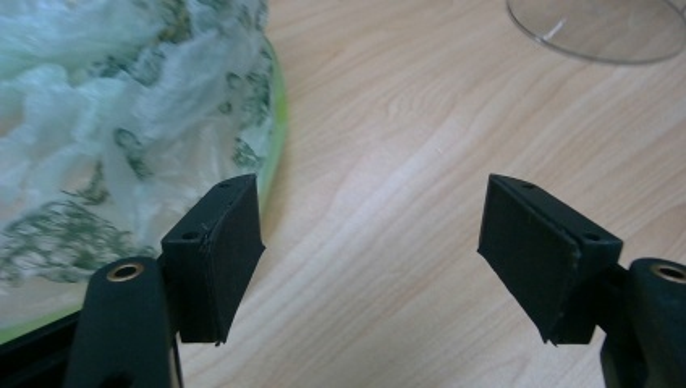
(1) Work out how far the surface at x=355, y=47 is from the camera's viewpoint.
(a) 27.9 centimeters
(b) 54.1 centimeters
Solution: (a)
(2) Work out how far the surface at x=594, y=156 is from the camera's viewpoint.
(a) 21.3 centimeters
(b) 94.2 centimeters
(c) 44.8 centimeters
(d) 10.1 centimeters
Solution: (a)
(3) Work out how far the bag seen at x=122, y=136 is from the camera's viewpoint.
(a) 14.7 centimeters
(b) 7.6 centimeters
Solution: (a)
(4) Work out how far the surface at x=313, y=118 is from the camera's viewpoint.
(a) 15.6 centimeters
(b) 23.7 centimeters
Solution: (b)
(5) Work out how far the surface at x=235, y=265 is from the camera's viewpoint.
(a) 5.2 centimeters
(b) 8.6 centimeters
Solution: (b)
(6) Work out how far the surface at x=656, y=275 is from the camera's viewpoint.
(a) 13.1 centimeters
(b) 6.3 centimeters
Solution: (b)
